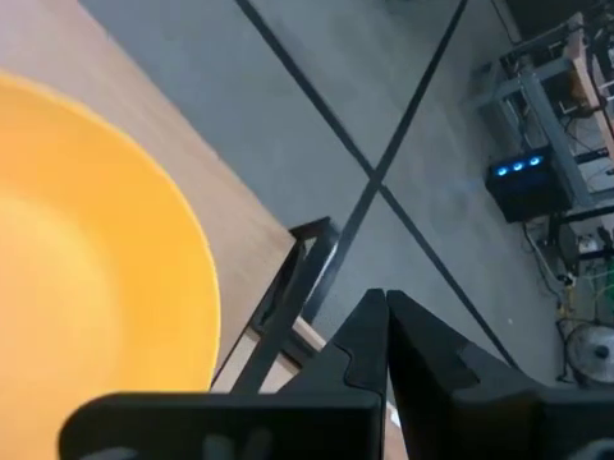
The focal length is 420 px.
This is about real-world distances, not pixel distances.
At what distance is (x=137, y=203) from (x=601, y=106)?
137.75 inches

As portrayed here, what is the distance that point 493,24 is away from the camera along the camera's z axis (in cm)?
391.6

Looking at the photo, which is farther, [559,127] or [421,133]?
[559,127]

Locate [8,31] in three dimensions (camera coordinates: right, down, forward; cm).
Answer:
(-11.4, -7.6, 17.0)

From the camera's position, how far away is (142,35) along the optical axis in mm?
1362

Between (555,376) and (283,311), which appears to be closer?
(283,311)

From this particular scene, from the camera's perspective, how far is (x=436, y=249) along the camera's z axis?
232.0 cm

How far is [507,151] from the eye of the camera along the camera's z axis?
3.42 metres

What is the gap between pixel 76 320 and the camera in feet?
0.48

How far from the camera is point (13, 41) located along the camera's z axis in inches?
6.71

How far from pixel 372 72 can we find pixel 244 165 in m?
1.14

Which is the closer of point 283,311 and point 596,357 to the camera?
point 283,311

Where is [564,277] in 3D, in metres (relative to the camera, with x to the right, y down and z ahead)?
(2.465, 0.459, 3.725)

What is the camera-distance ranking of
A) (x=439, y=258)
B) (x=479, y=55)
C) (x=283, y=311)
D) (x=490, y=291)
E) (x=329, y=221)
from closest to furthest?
(x=283, y=311)
(x=329, y=221)
(x=439, y=258)
(x=490, y=291)
(x=479, y=55)

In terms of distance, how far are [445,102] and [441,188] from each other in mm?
694

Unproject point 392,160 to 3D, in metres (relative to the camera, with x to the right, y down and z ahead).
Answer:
(0.460, -0.373, 2.190)

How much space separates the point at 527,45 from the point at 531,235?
1547 millimetres

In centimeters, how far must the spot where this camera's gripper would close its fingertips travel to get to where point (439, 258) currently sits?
234.1

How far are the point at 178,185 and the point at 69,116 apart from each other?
83mm

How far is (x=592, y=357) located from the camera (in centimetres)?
343.6

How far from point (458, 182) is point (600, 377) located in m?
2.38

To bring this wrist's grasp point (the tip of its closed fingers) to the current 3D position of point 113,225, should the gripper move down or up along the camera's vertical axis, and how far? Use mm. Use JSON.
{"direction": "up", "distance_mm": 21}

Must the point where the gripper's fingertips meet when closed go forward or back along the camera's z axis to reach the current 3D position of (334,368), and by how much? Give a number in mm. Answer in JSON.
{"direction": "back", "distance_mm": 43}

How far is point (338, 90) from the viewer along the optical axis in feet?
6.54

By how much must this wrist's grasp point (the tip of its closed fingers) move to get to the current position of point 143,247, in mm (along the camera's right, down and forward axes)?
(-75, -13, 37)

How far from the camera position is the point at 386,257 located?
6.498ft

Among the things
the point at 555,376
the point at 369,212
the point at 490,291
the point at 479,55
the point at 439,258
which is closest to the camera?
the point at 369,212
